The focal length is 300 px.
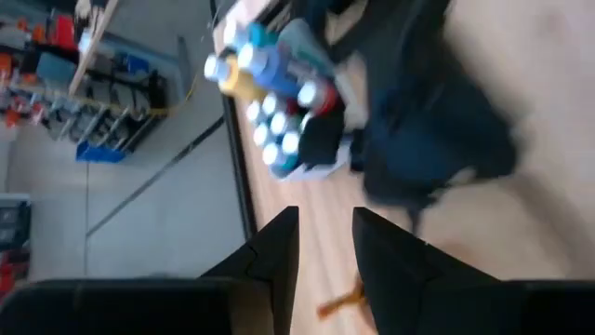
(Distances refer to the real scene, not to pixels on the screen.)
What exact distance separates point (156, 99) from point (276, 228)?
308.4 centimetres

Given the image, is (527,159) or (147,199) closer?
(527,159)

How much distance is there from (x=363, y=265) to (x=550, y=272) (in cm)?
28.0

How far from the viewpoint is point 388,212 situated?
0.38 meters

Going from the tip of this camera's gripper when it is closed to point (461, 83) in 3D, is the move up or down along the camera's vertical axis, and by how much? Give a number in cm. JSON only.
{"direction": "up", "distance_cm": 6.1}

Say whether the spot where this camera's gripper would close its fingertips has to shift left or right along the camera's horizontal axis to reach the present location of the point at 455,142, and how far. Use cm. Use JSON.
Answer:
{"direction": "right", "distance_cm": 7.0}

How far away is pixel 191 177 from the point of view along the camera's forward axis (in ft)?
7.86

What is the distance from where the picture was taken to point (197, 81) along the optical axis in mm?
2502

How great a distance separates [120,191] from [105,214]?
19.94 inches

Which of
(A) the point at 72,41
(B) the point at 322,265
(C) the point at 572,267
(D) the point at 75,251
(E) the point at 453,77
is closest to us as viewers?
(E) the point at 453,77

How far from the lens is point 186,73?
8.680ft

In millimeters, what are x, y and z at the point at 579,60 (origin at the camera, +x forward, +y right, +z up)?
(272, 255, 99)

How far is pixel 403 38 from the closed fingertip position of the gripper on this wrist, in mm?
103

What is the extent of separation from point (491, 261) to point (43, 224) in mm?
6901

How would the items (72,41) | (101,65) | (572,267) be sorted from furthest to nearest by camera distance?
(101,65), (72,41), (572,267)

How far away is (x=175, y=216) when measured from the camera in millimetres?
2502

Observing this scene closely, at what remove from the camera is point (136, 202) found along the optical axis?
3077 mm

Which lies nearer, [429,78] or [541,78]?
[429,78]

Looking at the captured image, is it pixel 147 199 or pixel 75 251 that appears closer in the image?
pixel 147 199

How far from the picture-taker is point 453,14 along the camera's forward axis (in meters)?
0.35

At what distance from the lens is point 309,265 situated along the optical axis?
45.5cm

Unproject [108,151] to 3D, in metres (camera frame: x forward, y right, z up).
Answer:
(3.213, -2.063, 0.204)

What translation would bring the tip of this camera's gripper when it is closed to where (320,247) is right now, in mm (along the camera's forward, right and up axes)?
(336, 20, -96)

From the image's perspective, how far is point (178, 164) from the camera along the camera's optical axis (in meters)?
2.57

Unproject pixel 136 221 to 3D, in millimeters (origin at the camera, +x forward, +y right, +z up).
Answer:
(3024, -1656, -513)

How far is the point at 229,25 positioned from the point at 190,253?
222.0 centimetres

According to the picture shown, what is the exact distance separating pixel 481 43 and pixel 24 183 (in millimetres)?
7538
